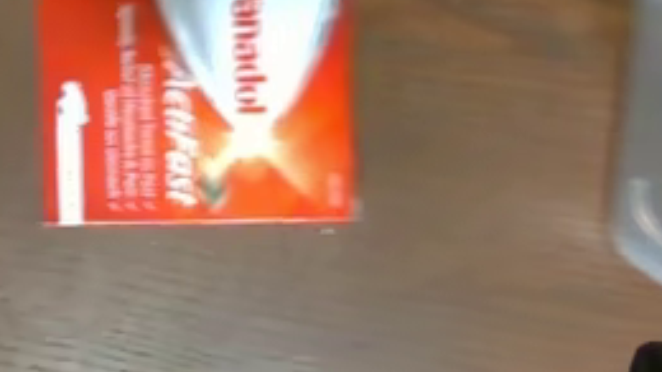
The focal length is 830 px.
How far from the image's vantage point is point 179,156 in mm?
226

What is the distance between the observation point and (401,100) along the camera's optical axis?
0.261m

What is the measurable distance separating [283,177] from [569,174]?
0.094 meters

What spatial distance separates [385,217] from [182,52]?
85 mm

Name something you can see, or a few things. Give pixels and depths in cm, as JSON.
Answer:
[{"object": "red Panadol box", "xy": [199, 98], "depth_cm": 22.5}]

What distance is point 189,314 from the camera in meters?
0.262

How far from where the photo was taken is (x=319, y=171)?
23.2cm

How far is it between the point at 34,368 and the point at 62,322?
1.7cm

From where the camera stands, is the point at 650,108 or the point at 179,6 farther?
the point at 650,108

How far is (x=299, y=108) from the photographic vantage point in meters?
0.228

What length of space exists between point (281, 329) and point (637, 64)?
0.137m

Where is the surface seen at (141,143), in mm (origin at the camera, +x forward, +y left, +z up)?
(225, 53, 11)

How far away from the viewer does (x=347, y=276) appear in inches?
10.46

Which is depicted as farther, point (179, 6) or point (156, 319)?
point (156, 319)

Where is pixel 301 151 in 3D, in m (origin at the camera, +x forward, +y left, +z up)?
(0.230, 0.009, 0.010)

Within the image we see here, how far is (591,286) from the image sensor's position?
27.4cm

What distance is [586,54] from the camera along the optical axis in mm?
265

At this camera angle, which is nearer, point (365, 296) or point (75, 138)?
point (75, 138)
